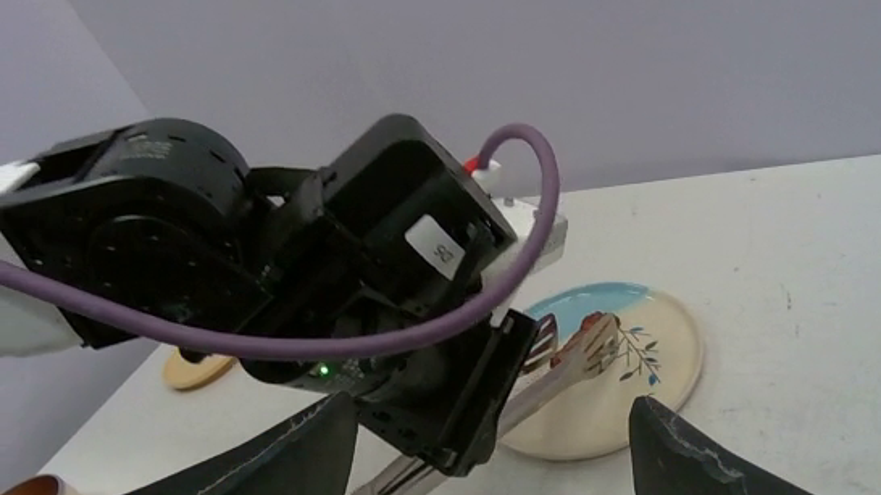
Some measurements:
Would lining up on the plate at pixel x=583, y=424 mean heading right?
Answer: yes
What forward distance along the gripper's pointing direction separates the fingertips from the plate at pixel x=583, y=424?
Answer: roughly 190 millimetres
